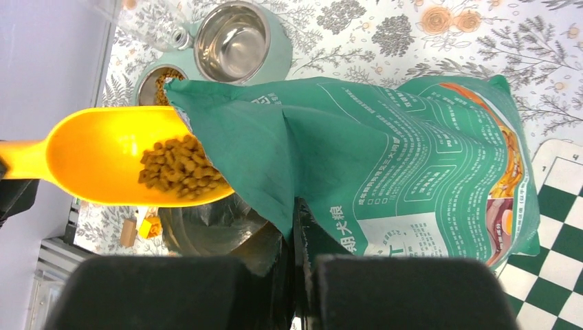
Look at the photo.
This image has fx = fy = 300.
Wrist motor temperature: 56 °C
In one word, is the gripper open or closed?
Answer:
Closed
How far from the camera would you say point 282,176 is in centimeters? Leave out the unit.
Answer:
12.3
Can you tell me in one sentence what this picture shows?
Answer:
A yellow scoop holding brown kibble is next to a green bag, with a pet feeding bowl behind them on a floral-patterned surface.
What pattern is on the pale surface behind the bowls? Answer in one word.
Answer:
Floral
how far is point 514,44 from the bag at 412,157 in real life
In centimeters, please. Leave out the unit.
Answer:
35.3
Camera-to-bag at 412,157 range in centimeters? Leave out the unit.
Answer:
16.8
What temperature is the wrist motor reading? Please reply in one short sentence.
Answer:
The wrist motor is reading 56 °C.
